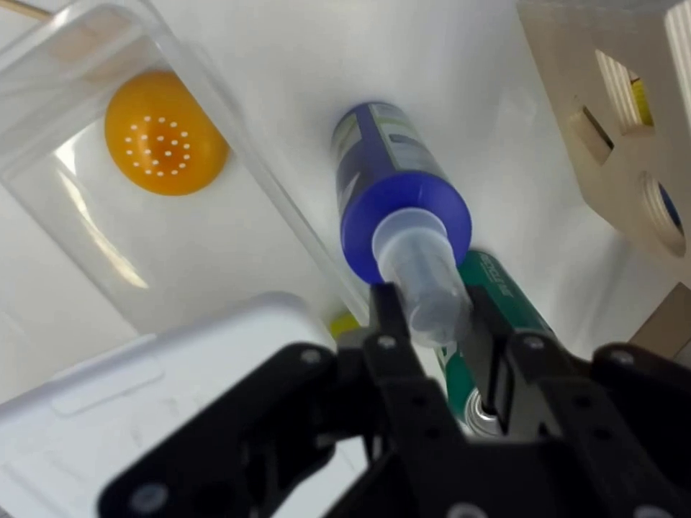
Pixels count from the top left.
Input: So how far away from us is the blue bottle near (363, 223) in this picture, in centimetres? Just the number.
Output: 19.6
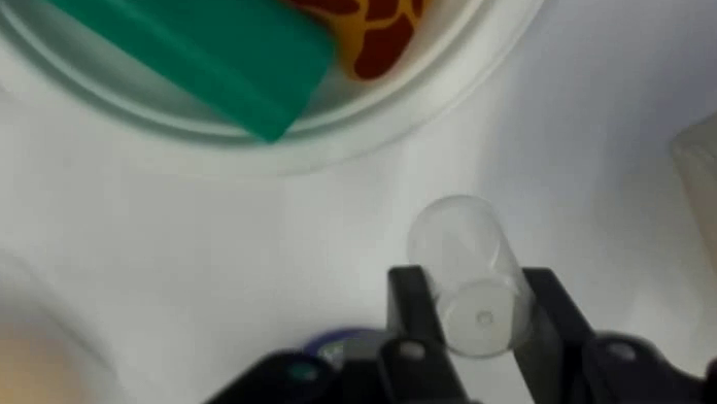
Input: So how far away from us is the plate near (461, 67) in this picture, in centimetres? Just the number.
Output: 18.5
